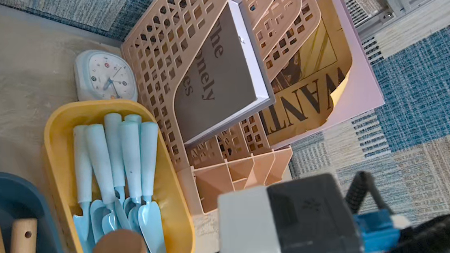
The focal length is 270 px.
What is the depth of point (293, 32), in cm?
52.5
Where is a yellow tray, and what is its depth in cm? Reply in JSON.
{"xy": [74, 114], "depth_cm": 35.2}
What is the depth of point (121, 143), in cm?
37.7
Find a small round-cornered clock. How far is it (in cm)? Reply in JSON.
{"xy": [104, 73], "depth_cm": 41.9}
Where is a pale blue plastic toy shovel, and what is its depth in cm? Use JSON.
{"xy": [150, 219], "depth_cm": 39.3}
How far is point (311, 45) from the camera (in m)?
0.507
